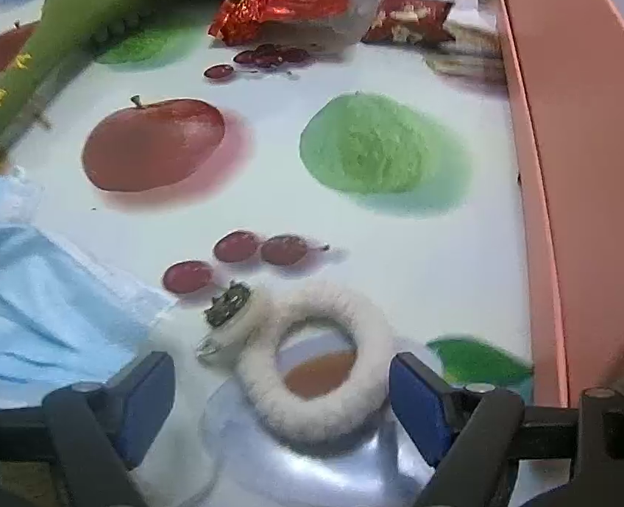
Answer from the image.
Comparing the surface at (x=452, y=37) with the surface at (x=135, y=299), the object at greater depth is the surface at (x=452, y=37).
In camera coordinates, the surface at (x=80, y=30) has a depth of 34 cm.
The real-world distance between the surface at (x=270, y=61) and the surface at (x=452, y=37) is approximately 12 cm.
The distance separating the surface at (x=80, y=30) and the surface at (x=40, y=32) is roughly 3 cm.
